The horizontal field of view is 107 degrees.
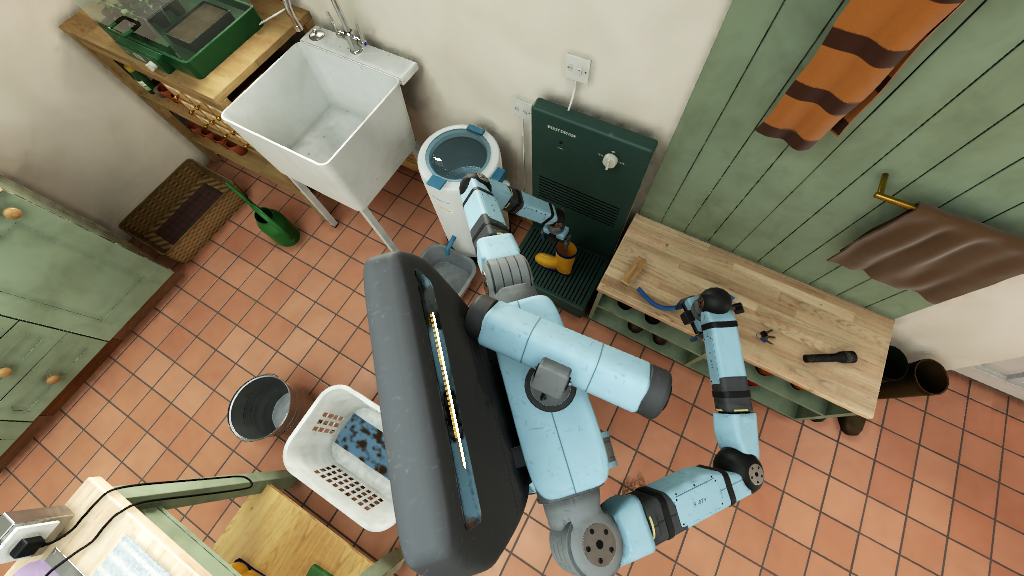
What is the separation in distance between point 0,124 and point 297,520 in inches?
87.12

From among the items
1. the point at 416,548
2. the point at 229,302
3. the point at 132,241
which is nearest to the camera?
the point at 416,548

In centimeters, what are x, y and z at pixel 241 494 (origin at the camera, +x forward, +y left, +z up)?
(146.9, 103.2, -78.8)

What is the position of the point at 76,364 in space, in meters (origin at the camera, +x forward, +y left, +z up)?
(1.906, 2.156, -0.379)

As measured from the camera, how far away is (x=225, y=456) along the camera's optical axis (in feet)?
6.09

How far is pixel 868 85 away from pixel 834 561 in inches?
71.11

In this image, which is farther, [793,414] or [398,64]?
[793,414]

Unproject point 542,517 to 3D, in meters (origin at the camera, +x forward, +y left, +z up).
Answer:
(1.683, -0.133, -1.003)

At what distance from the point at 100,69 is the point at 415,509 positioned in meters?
2.84

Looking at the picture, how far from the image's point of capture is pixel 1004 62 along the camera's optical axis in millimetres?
744

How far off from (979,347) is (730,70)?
4.580 feet

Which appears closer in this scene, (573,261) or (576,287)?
(573,261)

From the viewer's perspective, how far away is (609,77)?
1.22m

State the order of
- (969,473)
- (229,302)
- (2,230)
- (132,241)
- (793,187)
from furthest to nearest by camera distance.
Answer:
(132,241) → (229,302) → (969,473) → (2,230) → (793,187)

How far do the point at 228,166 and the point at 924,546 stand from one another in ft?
13.55

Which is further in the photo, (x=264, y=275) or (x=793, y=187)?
(x=264, y=275)

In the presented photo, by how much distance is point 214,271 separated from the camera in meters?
2.25

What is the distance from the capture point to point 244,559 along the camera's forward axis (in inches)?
58.88

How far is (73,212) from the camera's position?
2045 mm

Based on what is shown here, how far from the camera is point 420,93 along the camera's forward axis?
1775mm

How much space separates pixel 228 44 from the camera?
1.57m

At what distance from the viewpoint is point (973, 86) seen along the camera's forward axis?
2.609 feet

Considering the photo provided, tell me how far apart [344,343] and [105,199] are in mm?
1628
